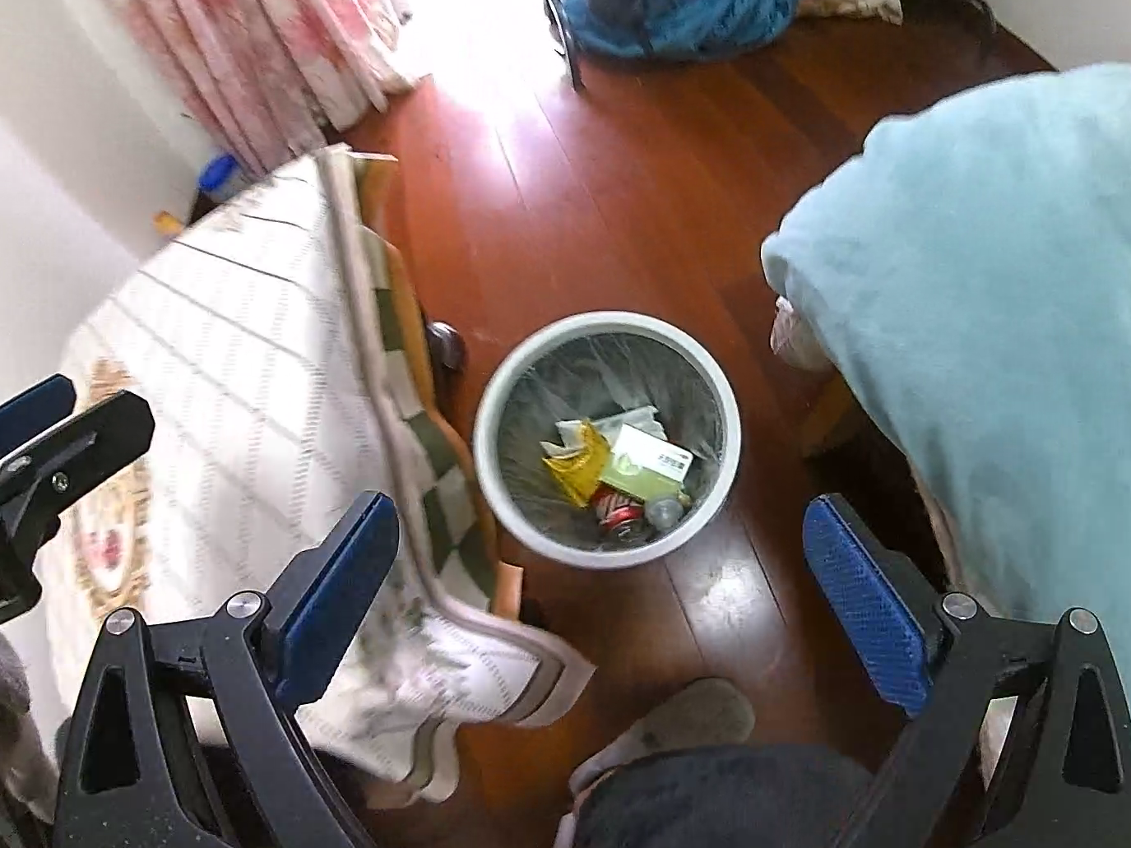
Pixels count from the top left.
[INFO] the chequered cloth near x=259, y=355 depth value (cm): 37
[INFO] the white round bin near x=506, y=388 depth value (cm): 51
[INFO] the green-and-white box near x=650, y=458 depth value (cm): 55
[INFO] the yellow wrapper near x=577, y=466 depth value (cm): 60
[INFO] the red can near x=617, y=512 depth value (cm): 58
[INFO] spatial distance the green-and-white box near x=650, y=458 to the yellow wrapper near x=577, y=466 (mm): 98
